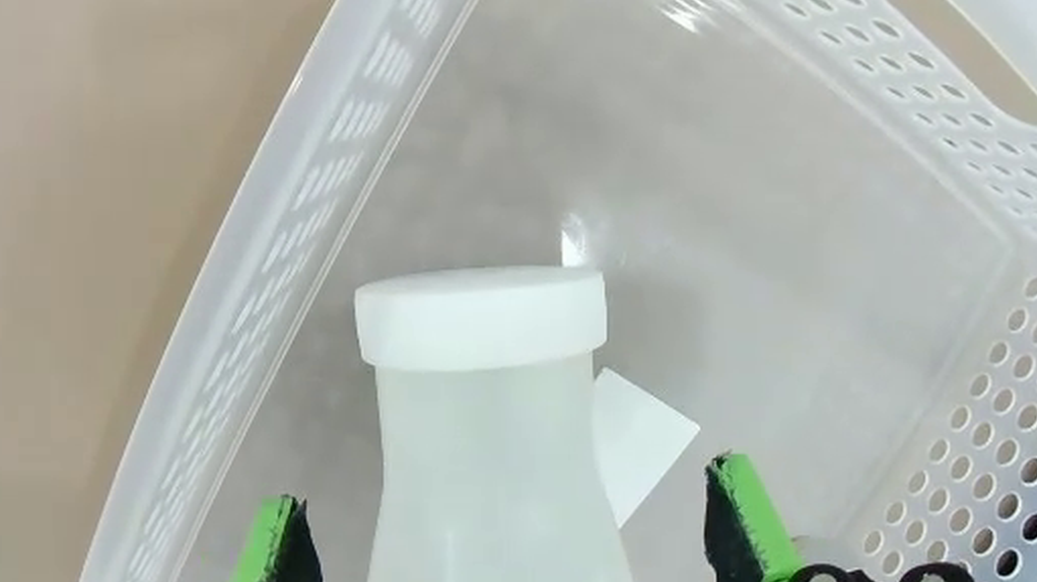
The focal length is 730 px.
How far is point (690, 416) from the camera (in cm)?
19.7
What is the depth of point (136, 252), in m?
0.177
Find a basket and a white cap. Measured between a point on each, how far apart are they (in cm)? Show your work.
Basket: at (632, 41), depth ≈ 16.9 cm
White cap: at (528, 315), depth ≈ 13.0 cm
Difference across the image ≈ 7.1 cm
Depth difference = 16.9 - 13.0 = 3.9 cm
Straight-line distance = √(difference across the image² + depth difference²) = √(7.1² + 3.9²) = 8.1 cm
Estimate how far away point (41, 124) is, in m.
0.166
